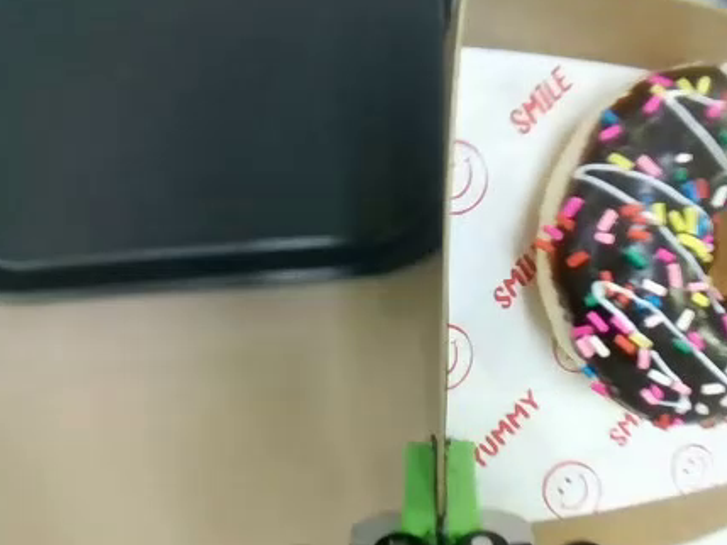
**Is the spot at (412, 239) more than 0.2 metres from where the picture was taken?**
yes

